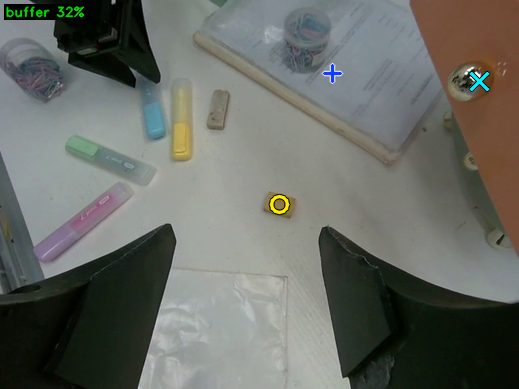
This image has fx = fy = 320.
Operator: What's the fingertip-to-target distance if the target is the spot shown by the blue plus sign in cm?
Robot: 35.2 cm
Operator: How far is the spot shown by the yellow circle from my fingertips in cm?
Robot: 21.3 cm
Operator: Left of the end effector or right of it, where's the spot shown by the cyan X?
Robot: right
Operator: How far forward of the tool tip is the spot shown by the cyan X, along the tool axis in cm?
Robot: 8.5 cm
